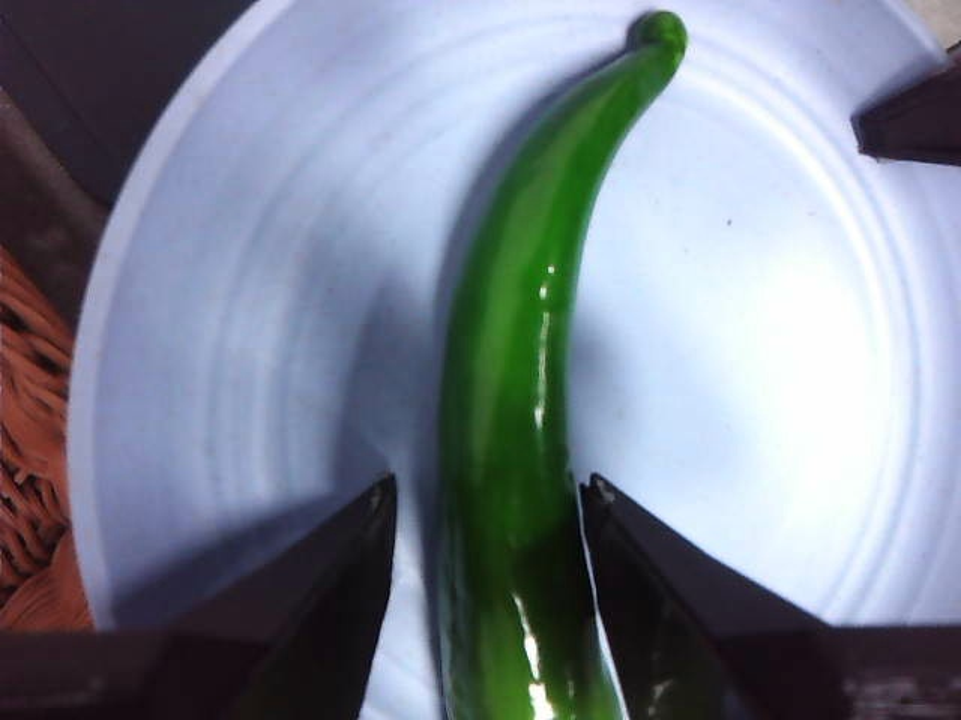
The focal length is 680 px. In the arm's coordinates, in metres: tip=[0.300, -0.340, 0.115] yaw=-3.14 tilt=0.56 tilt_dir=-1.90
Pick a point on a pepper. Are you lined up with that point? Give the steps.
Pepper: at (527, 344)
Spot straight below the gripper: (491, 498)
Offset right in the picture ≈ 0.004 m
Offset up in the picture ≈ 0.028 m
Picture right, in the arm's axes = (cos(yaw), sin(yaw)) = (cos(-3.14), sin(-3.14)) = (-1.000, -0.002)
Picture up, in the arm's axes = (-sin(yaw), cos(yaw)) = (0.002, -1.000)
Move = offset right × picture right + offset up × picture up = 0.004 × (-1.000, -0.002) + 0.028 × (0.002, -1.000) = (-0.004, -0.028) m
New position = tip + move = (0.300, -0.340) + (-0.004, -0.028) = (0.296, -0.368) m
Length of the move = √((-0.004)² + (-0.028)²) = 0.028 m
Lined up (within 0.02 m)? 0.028 ≥ 0.02, so no
